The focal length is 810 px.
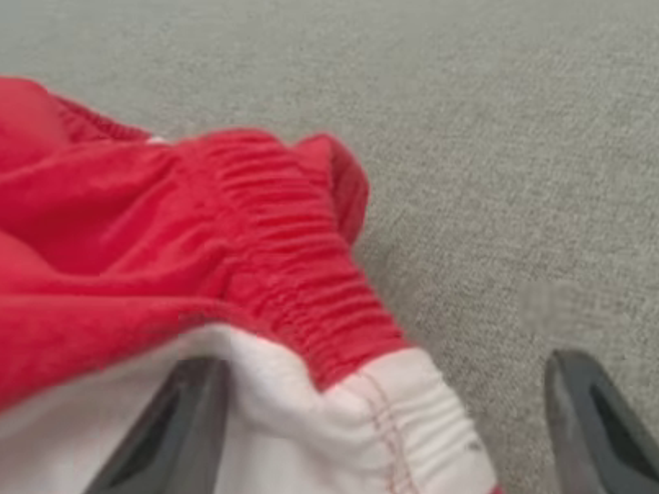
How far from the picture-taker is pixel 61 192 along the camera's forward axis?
0.14 meters

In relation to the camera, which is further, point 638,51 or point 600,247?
point 638,51

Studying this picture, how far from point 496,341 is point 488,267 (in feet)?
0.07

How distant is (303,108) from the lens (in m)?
0.24

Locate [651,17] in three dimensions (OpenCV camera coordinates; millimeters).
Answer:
(101, -72, 252)

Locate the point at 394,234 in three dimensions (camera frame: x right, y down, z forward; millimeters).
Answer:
(15, -3, 186)

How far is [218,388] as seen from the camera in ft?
0.34

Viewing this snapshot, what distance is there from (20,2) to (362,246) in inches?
10.13

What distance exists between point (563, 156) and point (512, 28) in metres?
0.08

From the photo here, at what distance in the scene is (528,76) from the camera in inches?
9.19

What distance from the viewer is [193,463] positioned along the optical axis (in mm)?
93

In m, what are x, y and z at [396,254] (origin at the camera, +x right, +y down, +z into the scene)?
(0.015, 0.002, 0.180)

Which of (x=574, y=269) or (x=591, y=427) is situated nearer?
(x=591, y=427)

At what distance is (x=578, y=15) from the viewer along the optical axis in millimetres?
263

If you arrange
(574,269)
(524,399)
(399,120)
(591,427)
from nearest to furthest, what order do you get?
(591,427)
(524,399)
(574,269)
(399,120)

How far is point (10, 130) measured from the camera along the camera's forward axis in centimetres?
16.2

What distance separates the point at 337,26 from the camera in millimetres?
293

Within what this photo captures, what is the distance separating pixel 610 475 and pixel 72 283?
8.1cm

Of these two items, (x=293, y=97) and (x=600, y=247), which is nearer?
(x=600, y=247)

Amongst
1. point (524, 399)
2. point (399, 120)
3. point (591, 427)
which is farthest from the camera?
point (399, 120)

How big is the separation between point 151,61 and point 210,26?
0.097ft

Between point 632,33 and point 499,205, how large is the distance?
0.10 m

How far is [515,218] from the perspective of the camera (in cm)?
18.1
